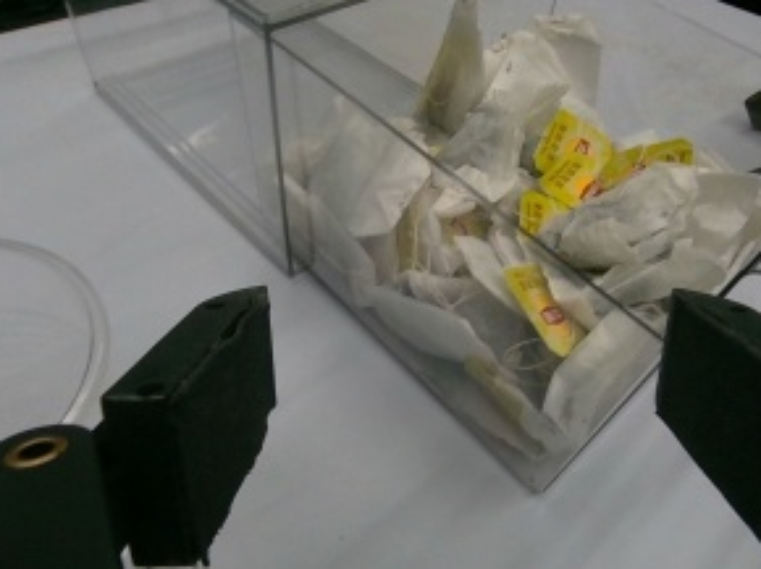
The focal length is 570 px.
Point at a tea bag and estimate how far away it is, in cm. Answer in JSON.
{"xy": [447, 100], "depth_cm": 24.3}
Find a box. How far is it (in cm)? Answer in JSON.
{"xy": [376, 174], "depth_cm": 20.0}
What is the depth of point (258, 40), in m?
0.168
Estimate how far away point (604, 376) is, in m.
0.161
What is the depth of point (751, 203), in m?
0.193
